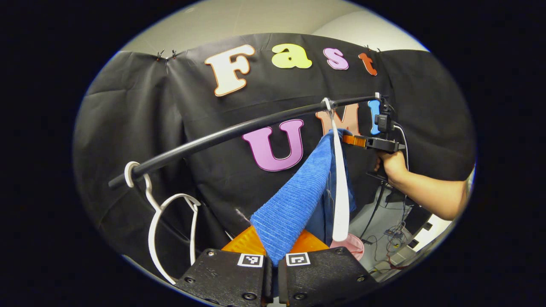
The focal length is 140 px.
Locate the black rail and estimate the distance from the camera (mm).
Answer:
[221, 135], 158 mm

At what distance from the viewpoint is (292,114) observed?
0.678 feet

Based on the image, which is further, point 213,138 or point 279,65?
point 279,65

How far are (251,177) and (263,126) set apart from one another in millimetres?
552

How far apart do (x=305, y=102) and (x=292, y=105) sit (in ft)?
0.245

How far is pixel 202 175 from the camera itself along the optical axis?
2.011 feet

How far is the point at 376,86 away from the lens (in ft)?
2.232

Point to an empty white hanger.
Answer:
[171, 213]

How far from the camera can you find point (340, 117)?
690 millimetres

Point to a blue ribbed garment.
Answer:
[294, 200]

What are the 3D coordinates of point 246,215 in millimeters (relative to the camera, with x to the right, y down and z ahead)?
(-158, 402, 746)

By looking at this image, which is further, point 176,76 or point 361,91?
point 361,91

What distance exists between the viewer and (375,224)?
98.7 centimetres

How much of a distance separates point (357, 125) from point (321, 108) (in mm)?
694

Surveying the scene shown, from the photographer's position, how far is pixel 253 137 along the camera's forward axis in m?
0.661

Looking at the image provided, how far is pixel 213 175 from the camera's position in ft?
2.088

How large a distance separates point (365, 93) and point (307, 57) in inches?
18.78

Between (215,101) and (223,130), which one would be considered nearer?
(223,130)

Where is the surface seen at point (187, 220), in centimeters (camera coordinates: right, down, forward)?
(-35.0, 29.7, 42.3)

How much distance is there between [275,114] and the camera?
0.638ft
